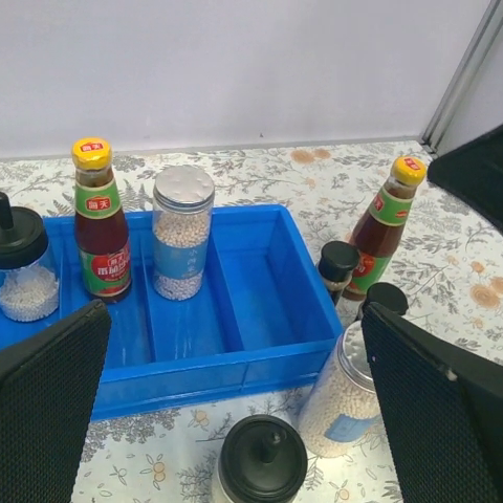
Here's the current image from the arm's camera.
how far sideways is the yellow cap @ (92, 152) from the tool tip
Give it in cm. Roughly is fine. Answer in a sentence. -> The arm's lateral step to align the jaws with the yellow cap @ (92, 152) is 13 cm to the left.
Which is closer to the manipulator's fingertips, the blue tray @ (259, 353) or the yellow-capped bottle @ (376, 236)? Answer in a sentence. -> Looking at the blue tray @ (259, 353) and the yellow-capped bottle @ (376, 236), the one closer to the robot's fingers is the blue tray.
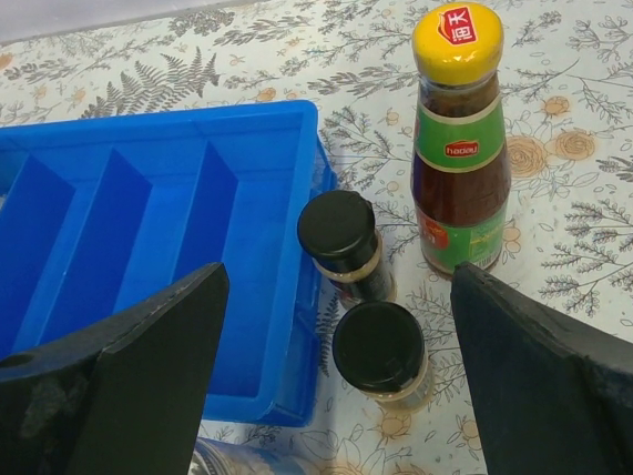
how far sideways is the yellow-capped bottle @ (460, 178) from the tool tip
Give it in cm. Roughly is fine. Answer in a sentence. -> The arm's lateral step to align the jaws with the yellow-capped bottle @ (460, 178) is 6 cm to the right.
